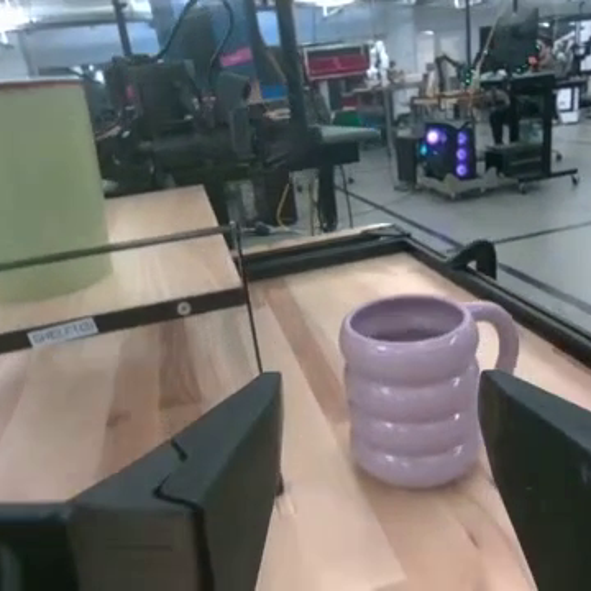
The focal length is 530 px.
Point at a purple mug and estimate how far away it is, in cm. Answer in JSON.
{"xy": [414, 394], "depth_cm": 31.0}
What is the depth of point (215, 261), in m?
0.34
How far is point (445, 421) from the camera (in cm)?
31.9
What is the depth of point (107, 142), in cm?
64.9
